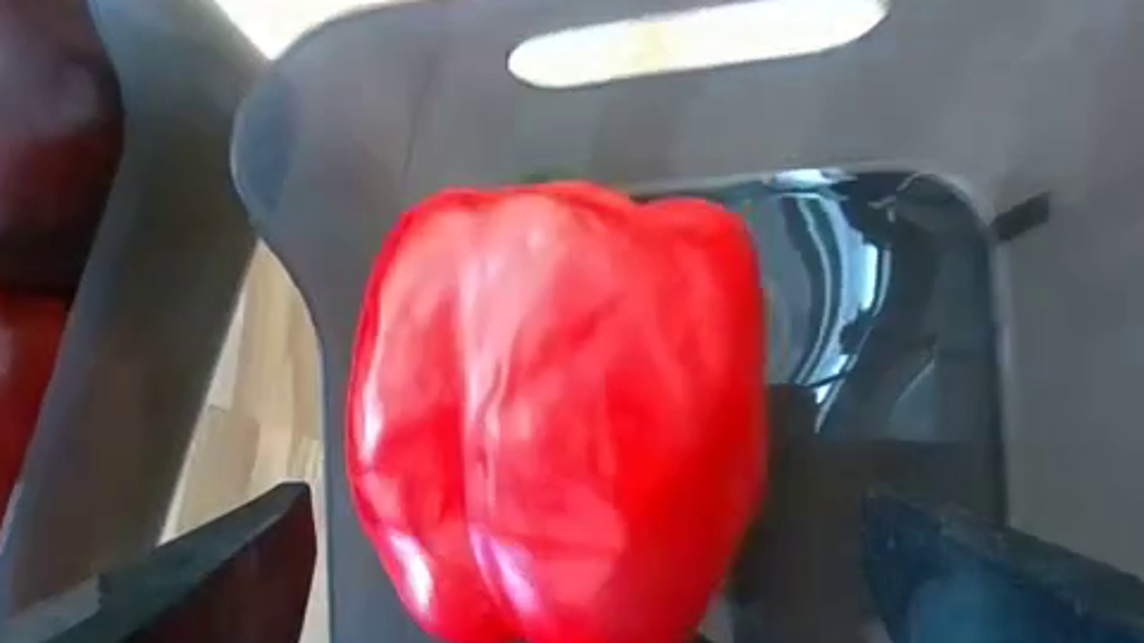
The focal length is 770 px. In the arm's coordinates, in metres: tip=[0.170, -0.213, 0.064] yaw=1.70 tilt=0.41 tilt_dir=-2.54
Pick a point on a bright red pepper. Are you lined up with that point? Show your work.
Bright red pepper: at (551, 398)
Spot straight below the gripper: (592, 516)
Error right in the image ≈ -0.004 m
Error up in the image ≈ 0.017 m
Image right, in the arm's axes = (cos(yaw), sin(yaw)) = (cos(1.70), sin(1.70)) = (-0.129, 0.992)
Image up, in the arm's axes = (-sin(yaw), cos(yaw)) = (-0.992, -0.129)
Move = error right × image right + error up × image up = -0.004 × (-0.129, 0.992) + 0.017 × (-0.992, -0.129) = (-0.016, -0.006) m
Goal = tip + move = (0.170, -0.213) + (-0.016, -0.006) = (0.154, -0.219) m
Length of the move = √((-0.016)² + (-0.006)²) = 0.017 m
Lined up (within 0.02 m)? 0.017 < 0.02, so yes
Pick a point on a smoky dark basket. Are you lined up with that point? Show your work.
Smoky dark basket: at (1087, 232)
Spot straight below the gripper: (592, 516)
Error right in the image ≈ 0.098 m
Error up in the image ≈ 0.052 m
Image right, in the arm's axes = (cos(yaw), sin(yaw)) = (cos(1.70), sin(1.70)) = (-0.129, 0.992)
Image up, in the arm's axes = (-sin(yaw), cos(yaw)) = (-0.992, -0.129)
Move = error right × image right + error up × image up = 0.098 × (-0.129, 0.992) + 0.052 × (-0.992, -0.129) = (-0.064, 0.091) m
Goal = tip + move = (0.170, -0.213) + (-0.064, 0.091) = (0.106, -0.122) m
Length of the move = √((-0.064)² + 0.091²) = 0.111 m
Lined up (within 0.02 m)? 0.111 ≥ 0.02, so no
